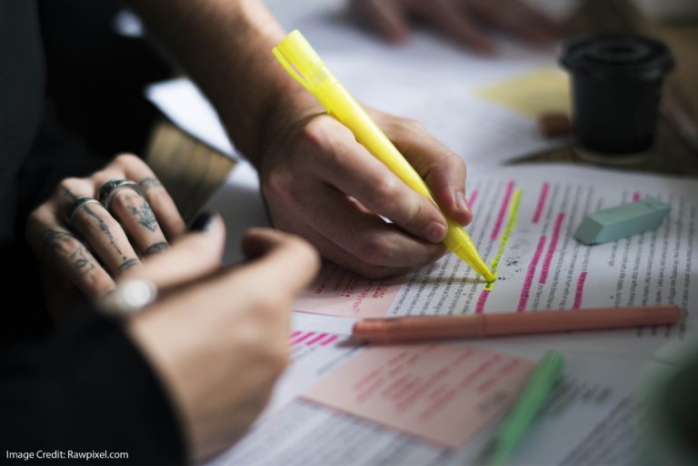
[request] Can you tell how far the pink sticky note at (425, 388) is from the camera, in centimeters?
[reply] 46.7 centimeters.
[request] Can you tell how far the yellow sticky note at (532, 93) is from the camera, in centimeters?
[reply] 76.4 centimeters.
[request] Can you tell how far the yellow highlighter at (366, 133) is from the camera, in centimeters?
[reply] 53.6 centimeters.
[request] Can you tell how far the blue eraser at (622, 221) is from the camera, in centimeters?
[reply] 55.9 centimeters.
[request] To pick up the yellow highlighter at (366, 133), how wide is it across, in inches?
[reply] 0.4 inches or so.
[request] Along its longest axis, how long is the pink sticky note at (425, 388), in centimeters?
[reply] close to 8.8 centimeters
